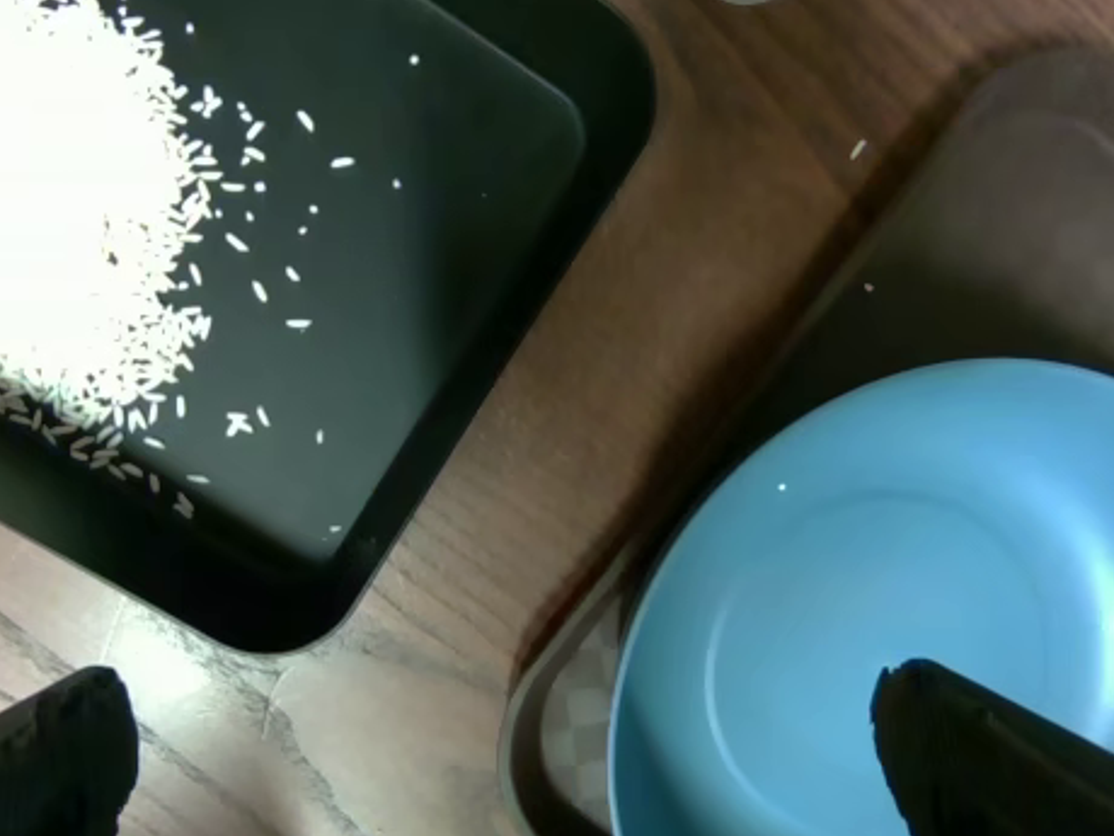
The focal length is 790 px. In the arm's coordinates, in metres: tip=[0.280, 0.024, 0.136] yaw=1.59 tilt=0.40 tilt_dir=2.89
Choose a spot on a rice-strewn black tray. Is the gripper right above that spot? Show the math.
Rice-strewn black tray: at (480, 90)
Where the gripper would land: (441, 504)
Gap right in the picture ≈ 0.009 m
Gap up in the picture ≈ 0.121 m
Picture right, in the arm's axes = (cos(yaw), sin(yaw)) = (cos(1.59), sin(1.59)) = (-0.019, 1.000)
Picture up, in the arm's axes = (-sin(yaw), cos(yaw)) = (-1.000, -0.019)
Move = gap right * picture right + gap up * picture up = 0.009 * (-0.019, 1.000) + 0.121 * (-1.000, -0.019) = (-0.121, 0.007) m
New position = tip + move = (0.280, 0.024) + (-0.121, 0.007) = (0.159, 0.031) m
Length of the move = sqrt((-0.121)^2 + 0.007^2) = 0.121 m
Lined up (within 0.02 m)? 0.121 >= 0.02, so no
